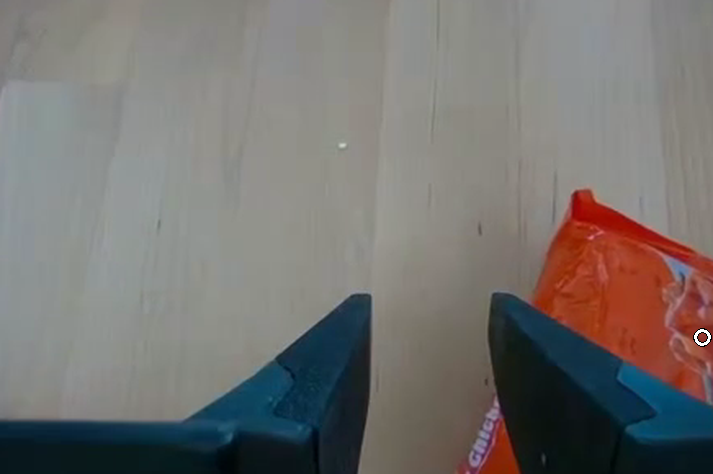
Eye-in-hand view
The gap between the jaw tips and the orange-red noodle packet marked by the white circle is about 3 in.
